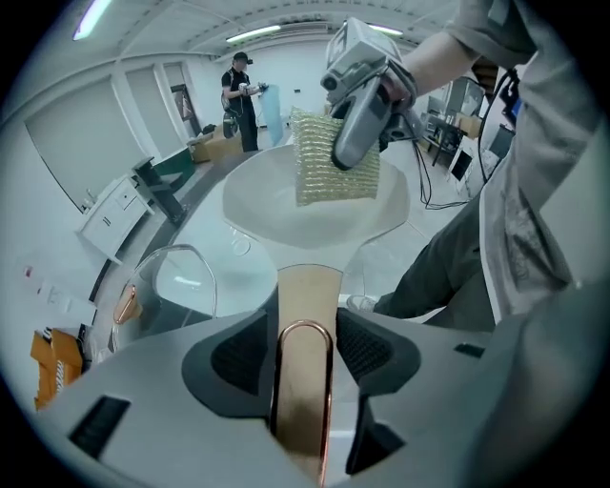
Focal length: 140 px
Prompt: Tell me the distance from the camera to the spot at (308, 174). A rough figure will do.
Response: 0.12 m

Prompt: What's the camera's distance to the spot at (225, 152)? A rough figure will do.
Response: 2.22 m

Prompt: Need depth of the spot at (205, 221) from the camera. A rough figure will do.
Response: 0.38 m

